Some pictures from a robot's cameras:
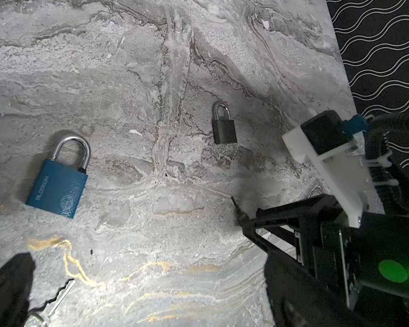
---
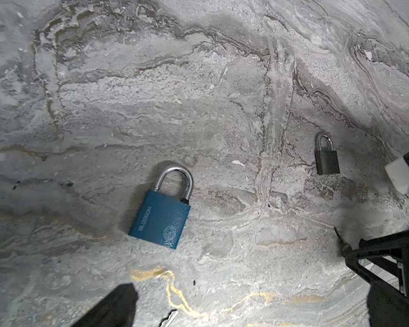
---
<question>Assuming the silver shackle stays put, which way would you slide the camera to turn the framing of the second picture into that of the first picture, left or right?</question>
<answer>right</answer>
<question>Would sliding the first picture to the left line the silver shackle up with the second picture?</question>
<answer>no</answer>
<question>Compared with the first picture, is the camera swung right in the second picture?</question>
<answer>no</answer>
